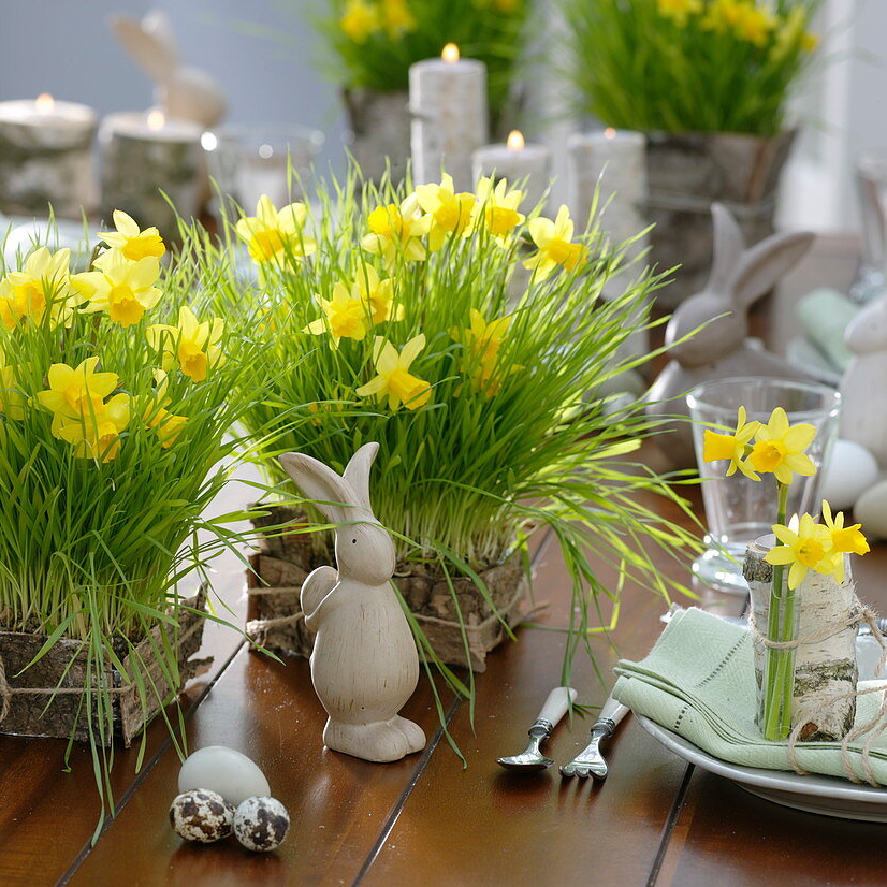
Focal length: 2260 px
Prompt: Give your best guess for how wide the clear drinking glass at pixel (743,494) is. (in m) A rough figure will do.
Response: 0.1

Prompt: So how far away from us is the clear drinking glass at pixel (743,494) in this picture? (in m) A rough figure will do.
Response: 1.6

Prompt: Let me know the depth of the white ceramic bunny figurine at pixel (358,618). (in m) A rough figure will do.
Response: 1.3

Prompt: How far into the scene is the birch bark planter at pixel (46,674), counting from the camera? (in m) A rough figure will do.
Response: 1.3

Prompt: Compute the depth of the white egg at pixel (223,773) in camera coordinates. (in m) A rough figure will do.
Response: 1.2

